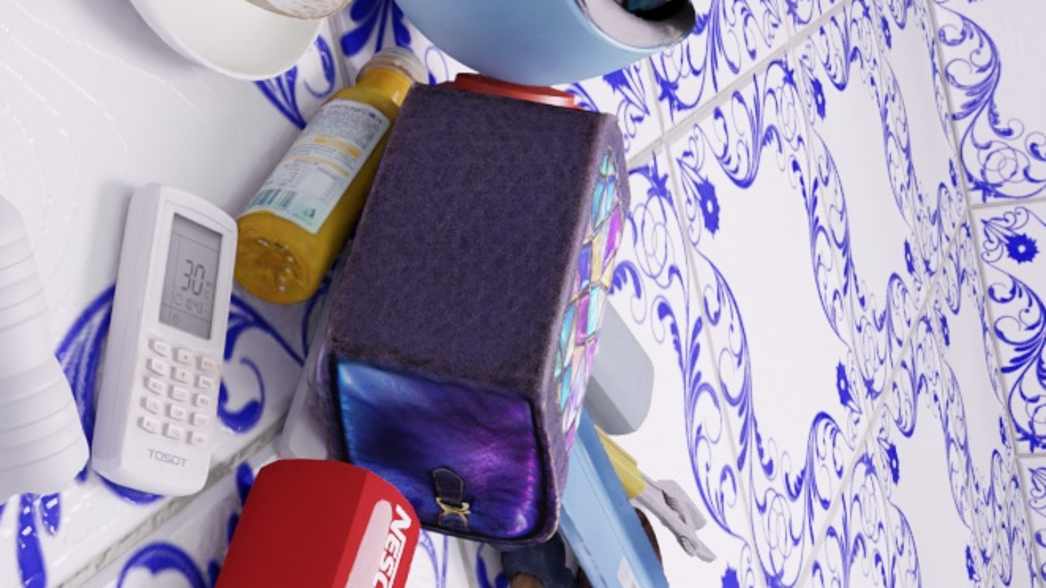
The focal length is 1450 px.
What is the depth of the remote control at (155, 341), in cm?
66.3
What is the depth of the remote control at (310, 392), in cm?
78.8
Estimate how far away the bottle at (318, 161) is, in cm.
79.0
